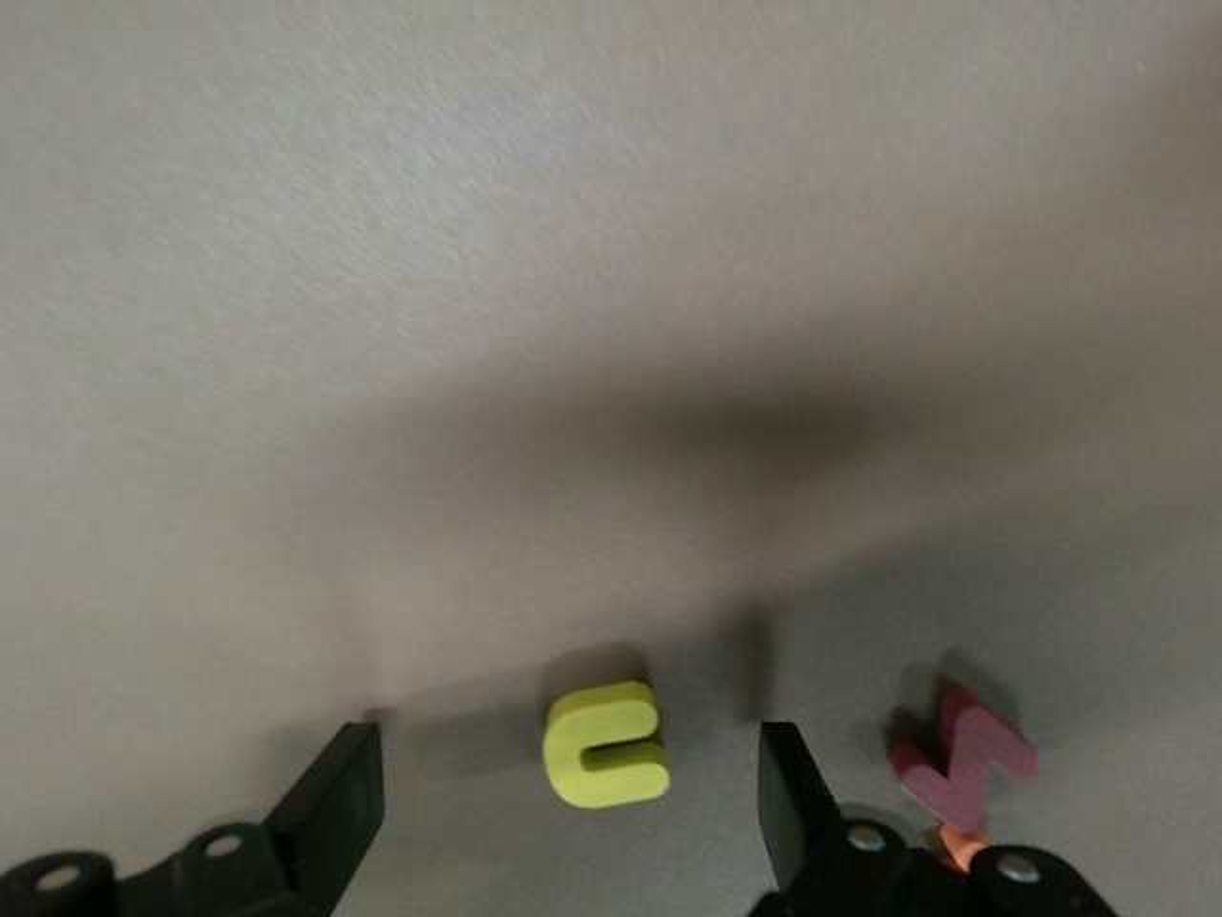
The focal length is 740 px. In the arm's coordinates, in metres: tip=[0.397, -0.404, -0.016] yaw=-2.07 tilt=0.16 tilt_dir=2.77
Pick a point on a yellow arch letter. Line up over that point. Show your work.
Yellow arch letter: pixel (606, 744)
Where the gripper would land: (570, 746)
Error right in the image ~ 0.007 m
Error up in the image ~ 0.005 m
Image right, in the arm's axes = (cos(yaw), sin(yaw)) = (cos(-2.07), sin(-2.07)) = (-0.479, -0.878)
Image up, in the arm's axes = (-sin(yaw), cos(yaw)) = (0.878, -0.479)
Move = error right * image right + error up * image up = 0.007 * (-0.479, -0.878) + 0.005 * (0.878, -0.479) = (0.001, -0.009) m
Goal = tip + move = (0.397, -0.404) + (0.001, -0.009) = (0.398, -0.413) m
Length of the move = sqrt(0.001**2 + (-0.009)**2) = 0.009 m
Lined up before moving (within 0.02 m)? 0.009 < 0.02, so yes
